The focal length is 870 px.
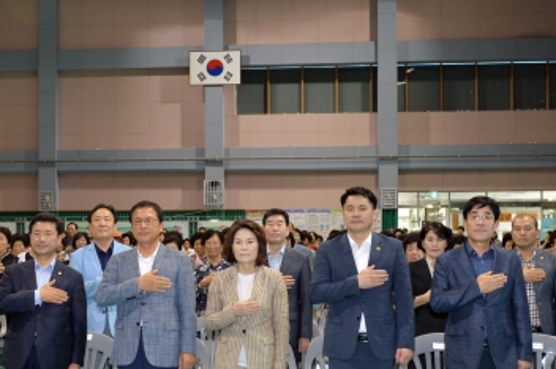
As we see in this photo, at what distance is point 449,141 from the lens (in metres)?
20.2

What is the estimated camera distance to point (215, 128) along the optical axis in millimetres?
19854

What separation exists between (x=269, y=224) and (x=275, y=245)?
257mm

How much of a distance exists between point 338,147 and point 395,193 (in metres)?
1.65

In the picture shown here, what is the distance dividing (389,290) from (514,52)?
1636 centimetres

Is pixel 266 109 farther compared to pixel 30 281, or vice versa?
pixel 266 109

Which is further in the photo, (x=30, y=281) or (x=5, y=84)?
(x=5, y=84)

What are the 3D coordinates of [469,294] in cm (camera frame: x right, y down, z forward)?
(98, 57, 455)

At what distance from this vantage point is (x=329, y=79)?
20.4 metres

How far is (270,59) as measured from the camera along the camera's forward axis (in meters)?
20.1

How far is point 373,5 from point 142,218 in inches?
645

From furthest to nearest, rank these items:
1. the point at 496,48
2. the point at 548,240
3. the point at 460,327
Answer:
the point at 496,48 → the point at 548,240 → the point at 460,327

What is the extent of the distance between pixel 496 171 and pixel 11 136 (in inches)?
444

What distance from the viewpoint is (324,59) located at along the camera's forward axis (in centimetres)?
2009

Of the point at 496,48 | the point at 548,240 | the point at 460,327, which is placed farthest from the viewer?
the point at 496,48

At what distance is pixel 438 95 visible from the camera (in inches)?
801

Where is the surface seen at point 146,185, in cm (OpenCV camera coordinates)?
(-309, 2, 2026)

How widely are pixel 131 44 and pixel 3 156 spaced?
3.99 meters

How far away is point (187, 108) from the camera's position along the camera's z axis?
20.2 m

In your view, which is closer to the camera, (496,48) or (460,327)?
(460,327)

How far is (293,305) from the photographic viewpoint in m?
6.25

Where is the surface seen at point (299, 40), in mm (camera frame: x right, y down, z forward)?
(470, -3293, 20190)

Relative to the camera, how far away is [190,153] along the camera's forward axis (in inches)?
787
